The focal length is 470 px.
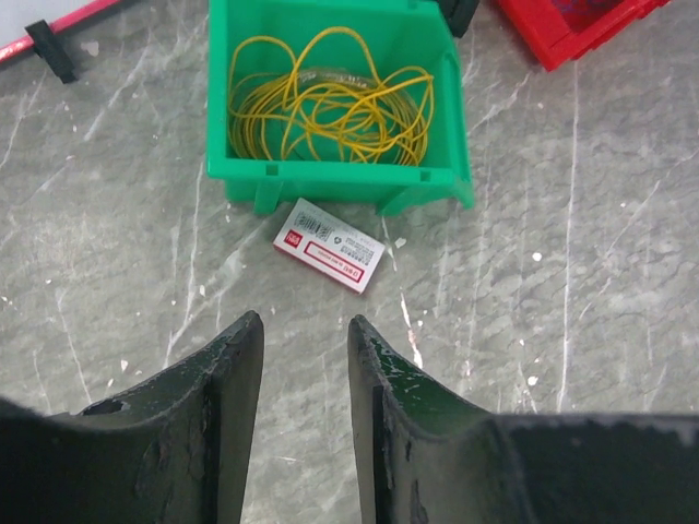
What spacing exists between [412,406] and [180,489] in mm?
38

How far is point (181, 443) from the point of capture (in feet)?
0.218

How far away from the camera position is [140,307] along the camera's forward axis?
299mm

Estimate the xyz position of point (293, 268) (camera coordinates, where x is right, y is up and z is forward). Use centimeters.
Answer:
(-4.0, -0.4, 32.8)

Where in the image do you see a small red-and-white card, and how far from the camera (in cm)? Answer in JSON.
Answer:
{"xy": [326, 246], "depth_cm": 32.0}

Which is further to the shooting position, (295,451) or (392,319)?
(392,319)

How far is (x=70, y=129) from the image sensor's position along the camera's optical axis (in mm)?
308

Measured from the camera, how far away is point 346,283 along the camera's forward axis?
1.045 ft

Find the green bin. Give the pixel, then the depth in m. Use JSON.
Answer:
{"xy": [340, 181], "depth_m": 0.266}

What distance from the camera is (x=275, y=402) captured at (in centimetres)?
30.9

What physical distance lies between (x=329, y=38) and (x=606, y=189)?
0.857ft

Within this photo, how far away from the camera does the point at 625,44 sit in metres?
0.440

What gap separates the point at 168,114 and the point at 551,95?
312 mm

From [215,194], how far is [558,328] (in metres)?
0.275

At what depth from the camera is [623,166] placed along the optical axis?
0.413 m

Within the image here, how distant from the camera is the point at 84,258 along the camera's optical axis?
0.970 feet

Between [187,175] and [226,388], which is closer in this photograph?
[226,388]

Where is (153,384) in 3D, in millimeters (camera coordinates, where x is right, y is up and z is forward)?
(-37, -23, 87)

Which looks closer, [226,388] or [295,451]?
[226,388]
